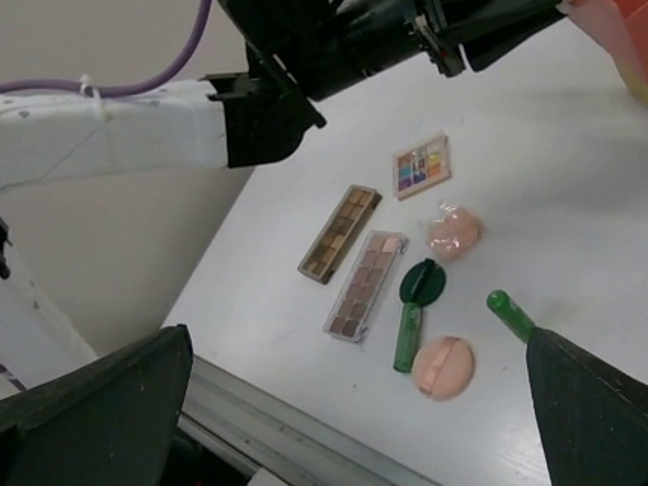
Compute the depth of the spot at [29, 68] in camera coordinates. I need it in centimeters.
80.8 cm

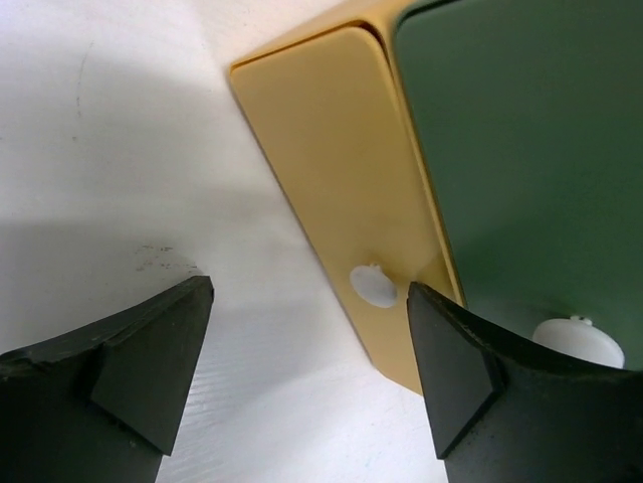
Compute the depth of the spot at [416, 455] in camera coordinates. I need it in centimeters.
29.5 cm

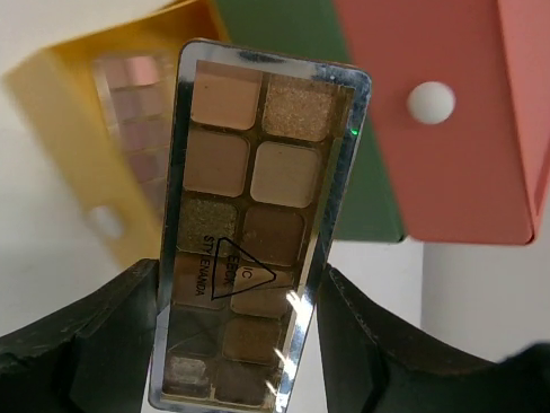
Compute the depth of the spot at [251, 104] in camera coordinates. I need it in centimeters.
11.8 cm

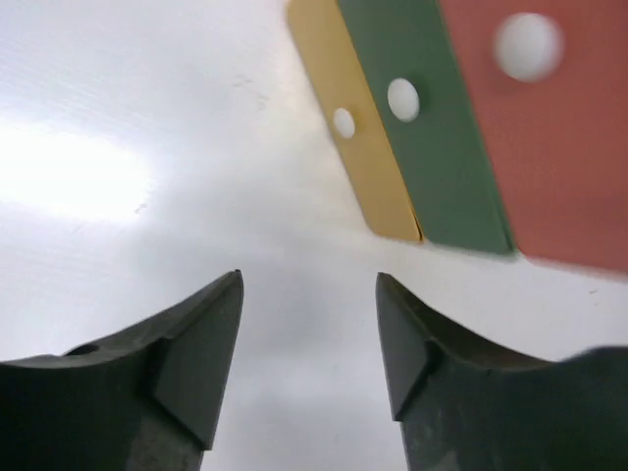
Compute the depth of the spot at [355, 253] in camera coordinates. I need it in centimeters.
32.0 cm

